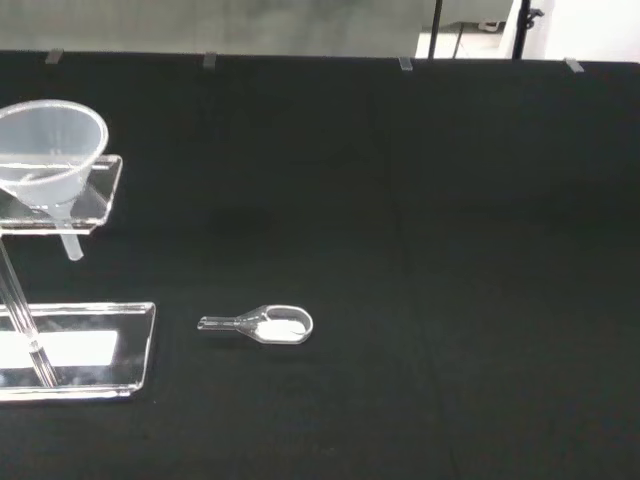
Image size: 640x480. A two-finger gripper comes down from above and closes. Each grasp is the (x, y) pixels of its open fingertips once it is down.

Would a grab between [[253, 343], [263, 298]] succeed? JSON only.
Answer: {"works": true}

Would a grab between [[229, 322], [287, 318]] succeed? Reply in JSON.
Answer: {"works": false, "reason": "finger_hits_object"}

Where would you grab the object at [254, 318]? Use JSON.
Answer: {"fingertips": [[272, 334], [284, 303]]}

